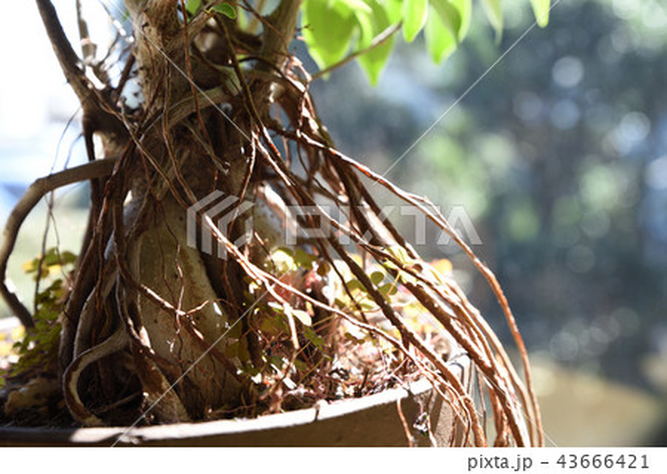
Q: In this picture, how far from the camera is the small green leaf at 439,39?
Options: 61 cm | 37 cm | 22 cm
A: 61 cm
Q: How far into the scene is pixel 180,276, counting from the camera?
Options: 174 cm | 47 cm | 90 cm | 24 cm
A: 47 cm
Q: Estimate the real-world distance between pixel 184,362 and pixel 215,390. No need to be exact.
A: 2 cm
